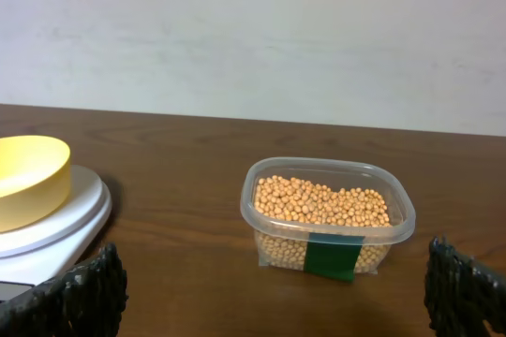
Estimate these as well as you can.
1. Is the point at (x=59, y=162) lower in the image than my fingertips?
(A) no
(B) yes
(A) no
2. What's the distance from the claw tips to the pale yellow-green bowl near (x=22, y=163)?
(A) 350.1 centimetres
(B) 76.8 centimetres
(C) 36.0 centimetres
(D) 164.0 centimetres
(C) 36.0 centimetres
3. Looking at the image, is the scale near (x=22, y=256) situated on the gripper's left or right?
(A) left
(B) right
(A) left
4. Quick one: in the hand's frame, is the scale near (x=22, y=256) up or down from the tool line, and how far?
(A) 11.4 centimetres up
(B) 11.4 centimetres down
(B) 11.4 centimetres down
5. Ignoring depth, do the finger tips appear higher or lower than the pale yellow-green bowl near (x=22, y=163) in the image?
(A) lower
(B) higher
(A) lower
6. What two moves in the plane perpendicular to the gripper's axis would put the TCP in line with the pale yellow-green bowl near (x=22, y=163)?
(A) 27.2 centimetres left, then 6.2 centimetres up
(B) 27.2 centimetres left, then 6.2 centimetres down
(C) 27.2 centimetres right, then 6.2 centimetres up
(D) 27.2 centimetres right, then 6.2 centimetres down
(B) 27.2 centimetres left, then 6.2 centimetres down
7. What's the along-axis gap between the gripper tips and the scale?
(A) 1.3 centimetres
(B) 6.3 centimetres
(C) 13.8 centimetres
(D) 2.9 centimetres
(C) 13.8 centimetres
